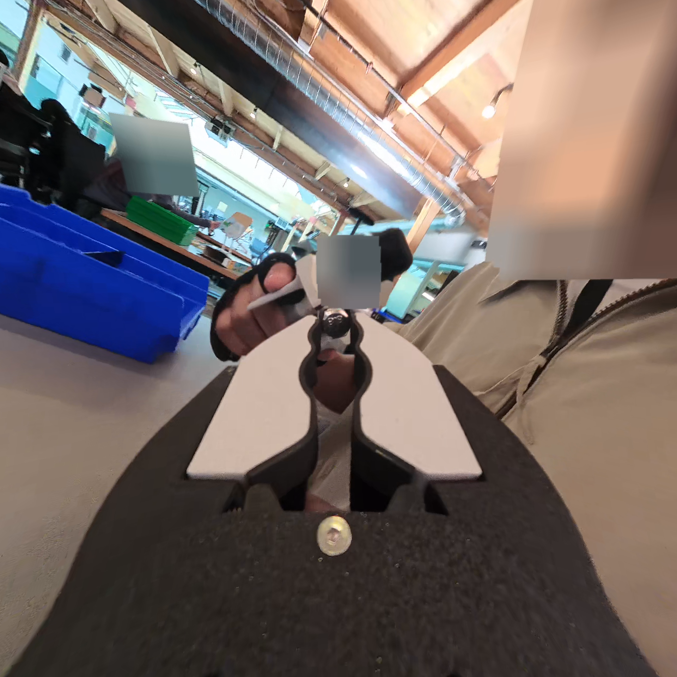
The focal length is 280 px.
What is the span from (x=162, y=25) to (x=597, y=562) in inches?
197.20

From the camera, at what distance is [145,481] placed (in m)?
0.061

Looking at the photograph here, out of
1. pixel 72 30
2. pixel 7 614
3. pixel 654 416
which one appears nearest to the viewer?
pixel 7 614

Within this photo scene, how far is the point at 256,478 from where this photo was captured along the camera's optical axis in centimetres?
6.3

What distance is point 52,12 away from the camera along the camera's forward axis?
15.226 ft

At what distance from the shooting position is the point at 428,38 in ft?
8.891

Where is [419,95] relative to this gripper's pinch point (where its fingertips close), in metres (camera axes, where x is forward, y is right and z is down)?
(2.833, 0.846, -2.539)

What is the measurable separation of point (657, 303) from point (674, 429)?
0.296 feet

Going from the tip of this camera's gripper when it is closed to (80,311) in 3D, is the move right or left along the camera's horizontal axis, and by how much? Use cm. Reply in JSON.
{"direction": "left", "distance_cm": 29.5}

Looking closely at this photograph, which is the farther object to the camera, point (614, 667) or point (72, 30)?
point (72, 30)

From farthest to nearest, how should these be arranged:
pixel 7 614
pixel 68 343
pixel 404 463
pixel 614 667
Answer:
pixel 68 343
pixel 7 614
pixel 404 463
pixel 614 667

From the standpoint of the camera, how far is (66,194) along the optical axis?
1.692 meters

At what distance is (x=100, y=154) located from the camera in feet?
6.243

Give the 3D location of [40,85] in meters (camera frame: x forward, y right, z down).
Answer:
(4.774, -5.005, -4.247)

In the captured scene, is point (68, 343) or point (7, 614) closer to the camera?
point (7, 614)

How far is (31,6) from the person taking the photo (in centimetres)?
450.1

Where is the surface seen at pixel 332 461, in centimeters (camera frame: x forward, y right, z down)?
(34.2, -0.7, 14.8)

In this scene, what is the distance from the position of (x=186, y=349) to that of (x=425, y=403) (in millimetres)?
466

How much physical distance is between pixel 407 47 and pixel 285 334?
4.127 metres

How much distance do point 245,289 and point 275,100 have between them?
4.389 m

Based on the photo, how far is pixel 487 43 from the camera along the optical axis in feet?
7.307

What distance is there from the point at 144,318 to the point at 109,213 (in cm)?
147.8

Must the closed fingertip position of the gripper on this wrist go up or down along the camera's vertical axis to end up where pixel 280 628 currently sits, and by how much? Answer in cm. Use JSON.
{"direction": "down", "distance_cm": 5.0}

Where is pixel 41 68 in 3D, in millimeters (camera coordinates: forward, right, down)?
(4817, -5038, -4578)

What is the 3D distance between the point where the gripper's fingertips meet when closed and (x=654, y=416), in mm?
193

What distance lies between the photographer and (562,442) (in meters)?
0.189

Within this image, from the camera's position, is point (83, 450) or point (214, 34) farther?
point (214, 34)
